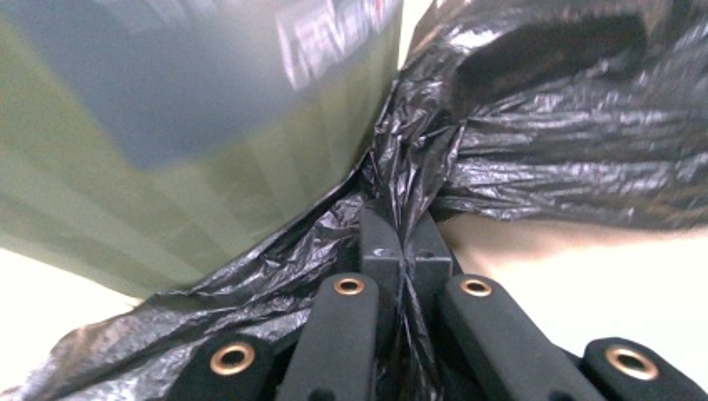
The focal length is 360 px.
What's the range from the camera to point (329, 385) (cm)? No need to be exact. Digits only. Answer: 5
Could you estimate how far point (521, 353) is from the camera (cm)? No need to be exact. Digits only. Answer: 5
Now find how far point (329, 385) is from point (491, 308). Measure in cm. No need to be exact. Digits only. Answer: 3
Please tell me the depth of point (553, 361) as seen from the camera. Measure in cm. No need to be exact. Digits only. Answer: 5
Give me the depth of point (491, 308). Measure in cm. No need to be exact. Digits only. Answer: 6
